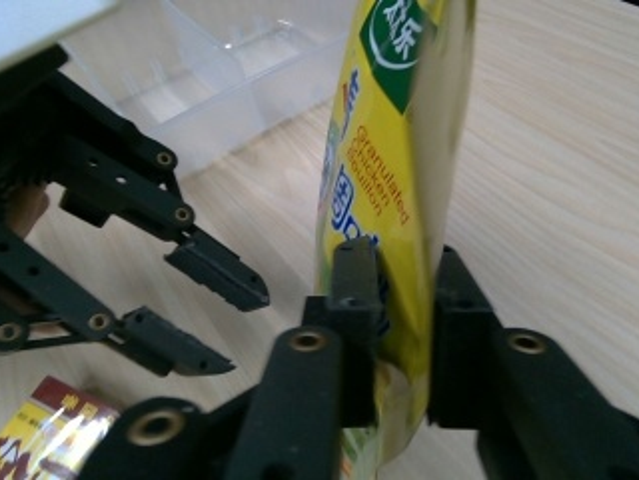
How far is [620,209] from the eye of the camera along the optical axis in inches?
9.55

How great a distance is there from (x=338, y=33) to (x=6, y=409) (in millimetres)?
339

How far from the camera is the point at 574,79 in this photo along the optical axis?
1.044 ft

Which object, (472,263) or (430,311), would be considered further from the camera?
(472,263)

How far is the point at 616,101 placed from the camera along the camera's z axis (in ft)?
0.979

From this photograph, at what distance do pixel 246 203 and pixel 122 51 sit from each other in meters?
0.175

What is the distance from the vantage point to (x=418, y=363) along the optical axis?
0.083 meters

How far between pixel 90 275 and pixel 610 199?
312 millimetres

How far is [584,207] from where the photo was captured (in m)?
0.247

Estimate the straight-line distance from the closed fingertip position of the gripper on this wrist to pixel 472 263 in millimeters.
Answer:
141

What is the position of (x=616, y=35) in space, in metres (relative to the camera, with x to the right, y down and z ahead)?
(0.248, -0.171, 0.345)

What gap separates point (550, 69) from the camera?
32.9 cm

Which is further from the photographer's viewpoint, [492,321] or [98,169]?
[98,169]

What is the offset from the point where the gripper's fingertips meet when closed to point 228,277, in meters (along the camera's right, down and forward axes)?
(-0.051, 0.008, 0.059)

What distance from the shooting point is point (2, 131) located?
141mm

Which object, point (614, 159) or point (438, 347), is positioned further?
point (614, 159)

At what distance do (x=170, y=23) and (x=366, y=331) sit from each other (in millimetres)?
361

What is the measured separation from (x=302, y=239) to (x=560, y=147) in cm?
18.2

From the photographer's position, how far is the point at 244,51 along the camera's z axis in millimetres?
393

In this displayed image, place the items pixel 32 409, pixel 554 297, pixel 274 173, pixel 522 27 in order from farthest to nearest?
pixel 522 27 > pixel 274 173 > pixel 554 297 > pixel 32 409

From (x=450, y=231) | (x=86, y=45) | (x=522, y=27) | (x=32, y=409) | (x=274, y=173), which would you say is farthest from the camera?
(x=522, y=27)

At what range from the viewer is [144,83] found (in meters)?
0.370

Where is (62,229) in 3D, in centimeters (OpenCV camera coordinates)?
(-16.6, -0.7, 29.1)

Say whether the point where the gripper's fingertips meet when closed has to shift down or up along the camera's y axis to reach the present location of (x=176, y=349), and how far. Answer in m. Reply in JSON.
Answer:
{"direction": "down", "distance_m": 0.030}

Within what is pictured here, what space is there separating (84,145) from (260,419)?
0.135 meters

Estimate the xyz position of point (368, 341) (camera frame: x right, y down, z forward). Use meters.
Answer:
(0.008, 0.017, 0.073)

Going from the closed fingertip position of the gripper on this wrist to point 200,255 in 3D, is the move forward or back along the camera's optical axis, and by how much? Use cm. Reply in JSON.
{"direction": "forward", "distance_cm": 5.6}
